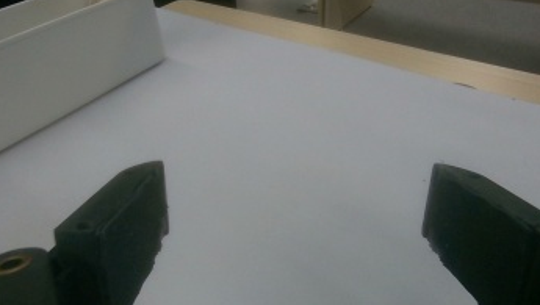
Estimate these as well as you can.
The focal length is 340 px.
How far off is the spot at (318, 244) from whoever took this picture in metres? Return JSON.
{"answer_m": 0.233}
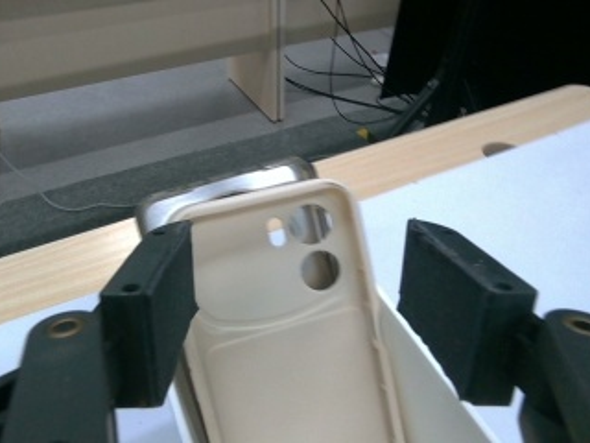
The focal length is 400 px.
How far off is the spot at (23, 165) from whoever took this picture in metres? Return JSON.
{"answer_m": 1.522}
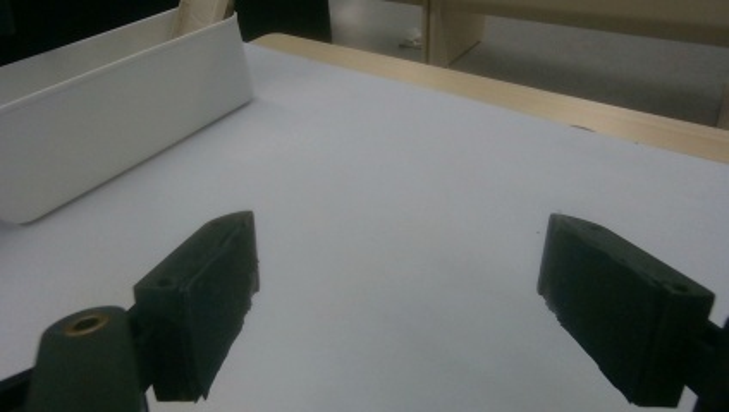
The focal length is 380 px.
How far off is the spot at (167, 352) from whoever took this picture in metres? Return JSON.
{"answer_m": 0.065}
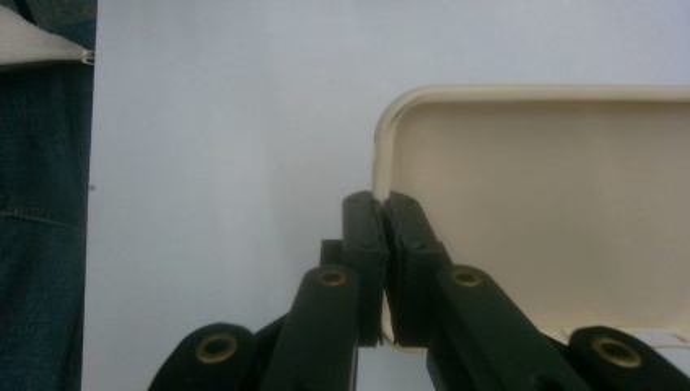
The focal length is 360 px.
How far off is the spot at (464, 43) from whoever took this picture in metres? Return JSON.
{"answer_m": 0.253}
